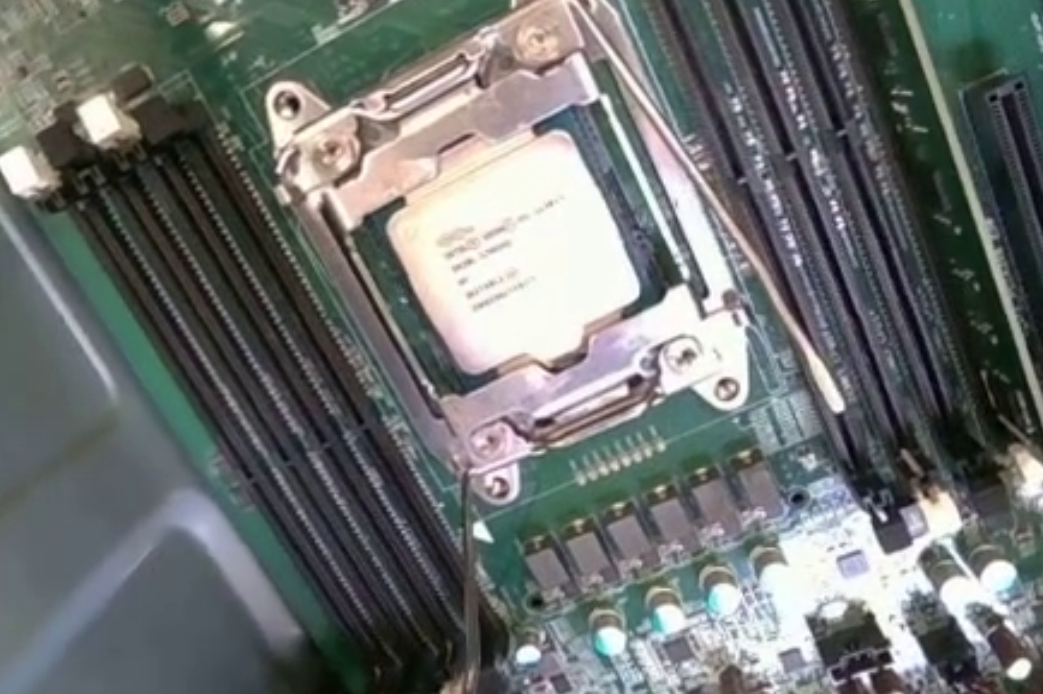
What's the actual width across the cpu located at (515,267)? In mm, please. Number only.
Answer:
43
